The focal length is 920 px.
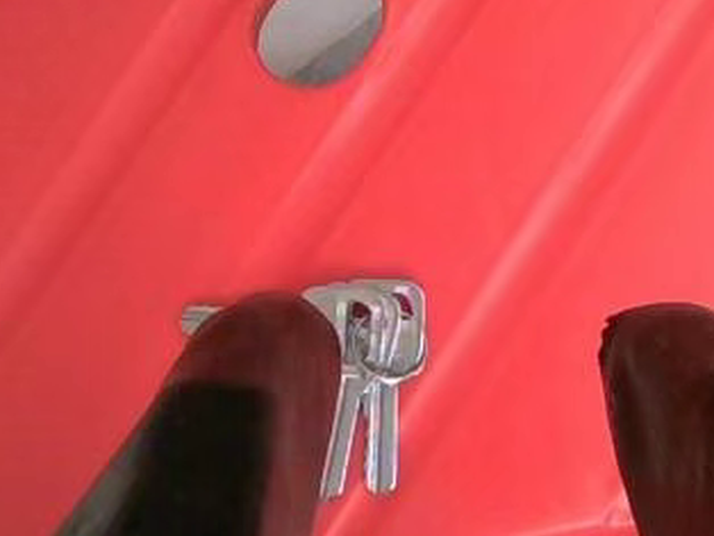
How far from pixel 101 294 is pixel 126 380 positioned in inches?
0.84

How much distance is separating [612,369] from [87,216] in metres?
0.15

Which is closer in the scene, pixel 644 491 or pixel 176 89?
pixel 644 491

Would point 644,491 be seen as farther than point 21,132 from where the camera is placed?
No

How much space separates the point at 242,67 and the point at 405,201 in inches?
2.01

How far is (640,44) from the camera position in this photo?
0.676 ft

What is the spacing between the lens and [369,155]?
0.700 ft

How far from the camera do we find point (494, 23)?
0.21 meters

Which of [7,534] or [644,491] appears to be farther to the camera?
[7,534]

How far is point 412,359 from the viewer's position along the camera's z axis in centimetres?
20.8

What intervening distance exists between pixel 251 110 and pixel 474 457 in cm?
9.6

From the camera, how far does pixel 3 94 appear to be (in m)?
0.23

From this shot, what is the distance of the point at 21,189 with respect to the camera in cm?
22.7

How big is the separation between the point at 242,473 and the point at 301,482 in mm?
19

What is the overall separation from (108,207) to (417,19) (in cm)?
8.6

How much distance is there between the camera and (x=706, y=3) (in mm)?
205

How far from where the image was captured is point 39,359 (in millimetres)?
223

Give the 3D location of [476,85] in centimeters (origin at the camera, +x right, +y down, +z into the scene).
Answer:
(2.7, -4.2, 21.1)

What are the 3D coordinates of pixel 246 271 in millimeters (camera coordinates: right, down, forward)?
(-26, 1, 216)

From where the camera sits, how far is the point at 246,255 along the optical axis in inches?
8.50

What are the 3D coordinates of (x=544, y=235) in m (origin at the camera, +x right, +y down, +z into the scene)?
(0.042, -0.007, 0.206)
